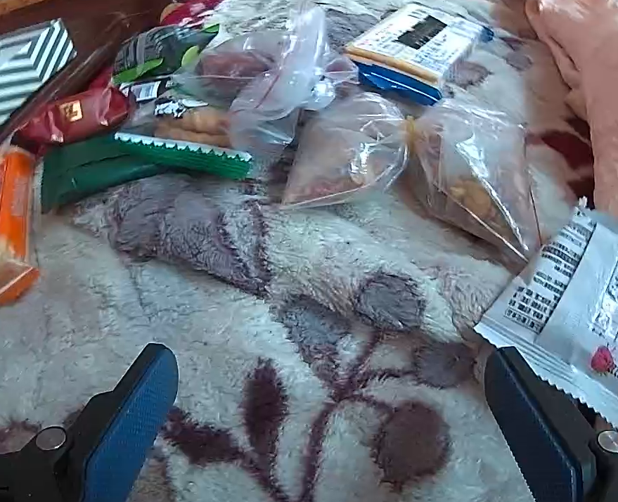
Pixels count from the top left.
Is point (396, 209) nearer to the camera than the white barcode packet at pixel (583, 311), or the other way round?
white barcode packet at pixel (583, 311)
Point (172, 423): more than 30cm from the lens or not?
No.
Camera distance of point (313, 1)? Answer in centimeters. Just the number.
30.1
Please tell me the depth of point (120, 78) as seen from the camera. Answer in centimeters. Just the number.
25.0
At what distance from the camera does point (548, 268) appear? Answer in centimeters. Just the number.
13.2
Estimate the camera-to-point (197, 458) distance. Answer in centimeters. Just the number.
12.4
